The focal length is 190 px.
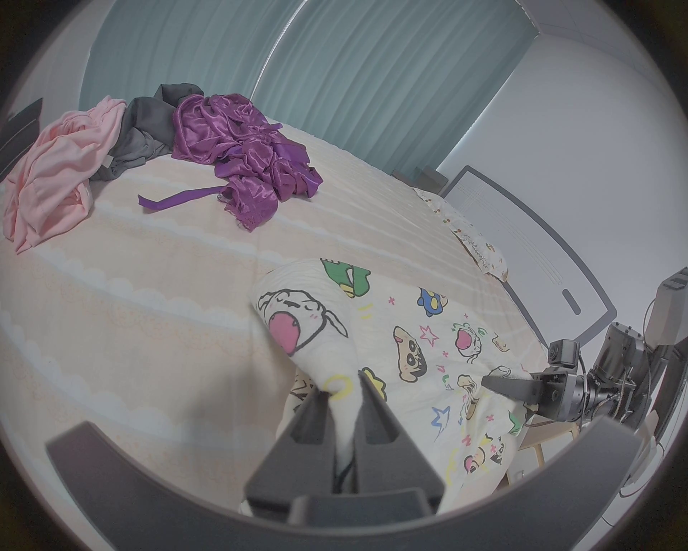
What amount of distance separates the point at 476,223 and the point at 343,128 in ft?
3.905

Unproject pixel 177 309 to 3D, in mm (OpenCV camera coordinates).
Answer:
(-116, 24, 102)

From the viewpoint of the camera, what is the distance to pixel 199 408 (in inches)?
2.94

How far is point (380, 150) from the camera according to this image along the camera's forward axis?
133.6cm

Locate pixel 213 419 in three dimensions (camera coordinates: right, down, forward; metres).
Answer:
(-0.073, 0.081, 0.075)

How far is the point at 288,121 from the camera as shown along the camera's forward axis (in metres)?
1.031

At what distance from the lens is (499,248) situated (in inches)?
38.12

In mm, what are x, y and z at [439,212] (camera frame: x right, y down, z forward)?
(569, -368, 983)

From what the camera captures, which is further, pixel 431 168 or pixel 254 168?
pixel 431 168

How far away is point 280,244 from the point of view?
0.653ft

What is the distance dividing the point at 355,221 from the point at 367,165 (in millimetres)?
875

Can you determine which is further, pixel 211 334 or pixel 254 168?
pixel 254 168

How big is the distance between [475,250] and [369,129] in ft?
3.814

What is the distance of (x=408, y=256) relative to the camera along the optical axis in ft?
1.150

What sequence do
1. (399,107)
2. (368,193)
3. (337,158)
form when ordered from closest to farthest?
(368,193), (337,158), (399,107)

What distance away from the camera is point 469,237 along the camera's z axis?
0.809 m

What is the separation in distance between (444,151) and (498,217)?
2.904 ft

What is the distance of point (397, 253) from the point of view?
33.6cm

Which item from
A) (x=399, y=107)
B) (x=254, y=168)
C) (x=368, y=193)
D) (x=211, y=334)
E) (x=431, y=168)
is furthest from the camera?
(x=431, y=168)

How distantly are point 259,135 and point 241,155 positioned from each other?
49 mm

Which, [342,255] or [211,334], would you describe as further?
[342,255]

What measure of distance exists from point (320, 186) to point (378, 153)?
1.319 meters

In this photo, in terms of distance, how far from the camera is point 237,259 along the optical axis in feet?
0.517
